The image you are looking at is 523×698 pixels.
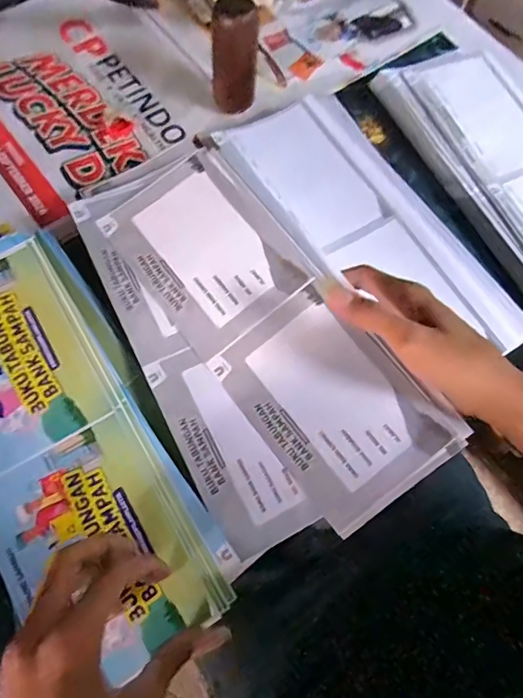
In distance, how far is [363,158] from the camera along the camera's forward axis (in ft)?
1.45

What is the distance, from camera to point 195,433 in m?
0.33

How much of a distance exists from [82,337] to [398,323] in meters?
0.23

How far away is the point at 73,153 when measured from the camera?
457 mm

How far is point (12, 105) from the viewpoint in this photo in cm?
47.4

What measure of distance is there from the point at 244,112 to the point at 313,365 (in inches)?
12.08

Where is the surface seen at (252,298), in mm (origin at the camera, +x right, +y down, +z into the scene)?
(-7, -39, 358)

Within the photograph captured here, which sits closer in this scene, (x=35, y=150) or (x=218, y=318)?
(x=218, y=318)

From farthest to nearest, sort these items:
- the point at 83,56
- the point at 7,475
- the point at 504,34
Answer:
1. the point at 504,34
2. the point at 83,56
3. the point at 7,475

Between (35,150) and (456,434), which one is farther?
(35,150)

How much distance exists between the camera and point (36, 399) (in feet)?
1.08

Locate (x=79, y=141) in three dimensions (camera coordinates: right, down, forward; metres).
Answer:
(-0.182, -0.207, 0.462)

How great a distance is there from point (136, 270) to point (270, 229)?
0.11 m

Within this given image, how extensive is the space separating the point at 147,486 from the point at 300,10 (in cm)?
56.3

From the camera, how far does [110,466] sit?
321mm

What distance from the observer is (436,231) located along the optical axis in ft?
1.37

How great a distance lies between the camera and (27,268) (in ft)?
1.18

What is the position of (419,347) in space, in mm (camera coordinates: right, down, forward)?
(99, -1, 289)

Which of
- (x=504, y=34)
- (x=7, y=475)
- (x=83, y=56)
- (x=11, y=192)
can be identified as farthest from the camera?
(x=504, y=34)

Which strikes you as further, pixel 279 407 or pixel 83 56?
pixel 83 56

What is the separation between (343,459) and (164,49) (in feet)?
1.59

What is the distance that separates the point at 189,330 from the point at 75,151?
0.805 feet

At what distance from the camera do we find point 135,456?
32.4cm
